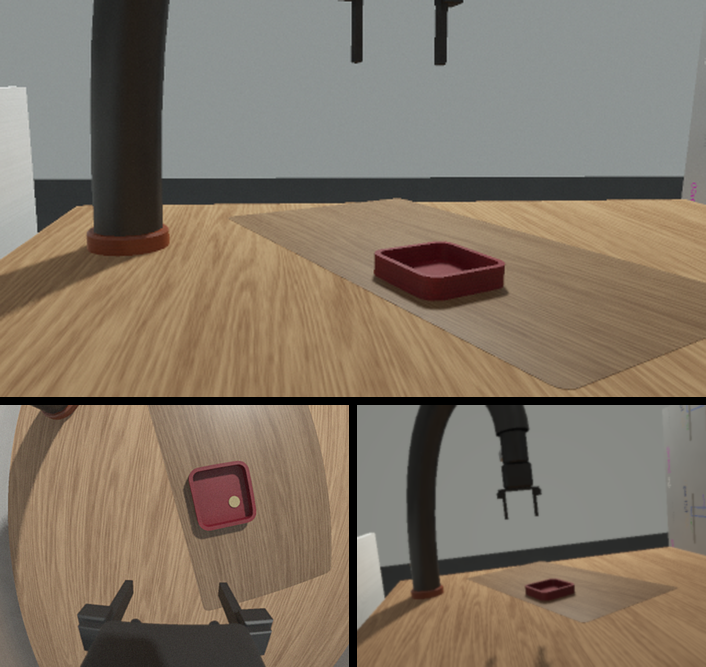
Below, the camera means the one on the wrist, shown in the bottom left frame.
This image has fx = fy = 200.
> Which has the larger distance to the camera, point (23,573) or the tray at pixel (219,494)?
Point (23,573)
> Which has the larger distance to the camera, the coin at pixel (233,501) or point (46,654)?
Point (46,654)
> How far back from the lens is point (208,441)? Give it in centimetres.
31.2 centimetres
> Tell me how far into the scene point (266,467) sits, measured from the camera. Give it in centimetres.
31.7 centimetres
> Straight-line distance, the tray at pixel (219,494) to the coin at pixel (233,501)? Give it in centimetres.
2.7 centimetres
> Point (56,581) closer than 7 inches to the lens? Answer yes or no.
No
